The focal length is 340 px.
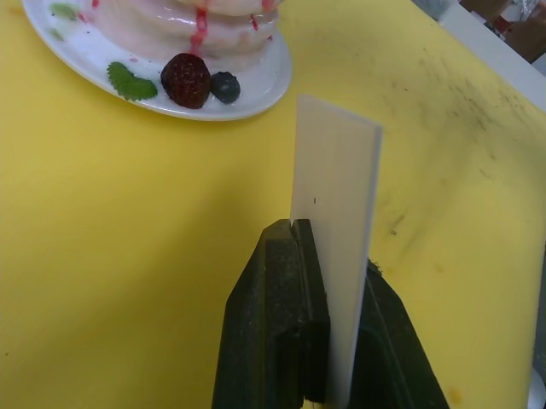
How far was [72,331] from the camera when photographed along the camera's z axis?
0.090 meters

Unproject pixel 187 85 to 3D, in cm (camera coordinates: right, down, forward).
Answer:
(-3.3, -4.5, 12.7)

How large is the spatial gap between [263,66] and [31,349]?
0.144m

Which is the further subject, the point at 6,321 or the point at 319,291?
the point at 6,321

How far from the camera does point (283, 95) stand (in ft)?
0.604

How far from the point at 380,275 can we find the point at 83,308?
80 millimetres

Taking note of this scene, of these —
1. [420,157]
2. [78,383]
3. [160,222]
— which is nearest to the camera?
[78,383]

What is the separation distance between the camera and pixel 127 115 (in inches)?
5.21

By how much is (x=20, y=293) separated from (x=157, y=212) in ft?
0.145

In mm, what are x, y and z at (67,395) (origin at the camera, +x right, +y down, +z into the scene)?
(-52, 47, 83)

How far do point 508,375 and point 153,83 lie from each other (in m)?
0.198

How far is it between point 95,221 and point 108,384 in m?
0.048

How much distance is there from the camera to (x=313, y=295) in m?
0.063

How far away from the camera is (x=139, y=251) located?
0.107 m

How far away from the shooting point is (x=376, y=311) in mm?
64

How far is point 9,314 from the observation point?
86 millimetres

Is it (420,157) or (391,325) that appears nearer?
(391,325)

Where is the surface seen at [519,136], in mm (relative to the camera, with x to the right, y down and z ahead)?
(225, -64, 308)

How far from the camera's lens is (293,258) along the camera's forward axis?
7.1 cm

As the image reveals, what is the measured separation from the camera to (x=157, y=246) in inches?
4.34

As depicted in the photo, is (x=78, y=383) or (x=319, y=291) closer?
(x=319, y=291)

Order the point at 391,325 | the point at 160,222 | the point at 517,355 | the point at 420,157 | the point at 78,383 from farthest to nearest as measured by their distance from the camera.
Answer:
the point at 420,157
the point at 517,355
the point at 160,222
the point at 78,383
the point at 391,325
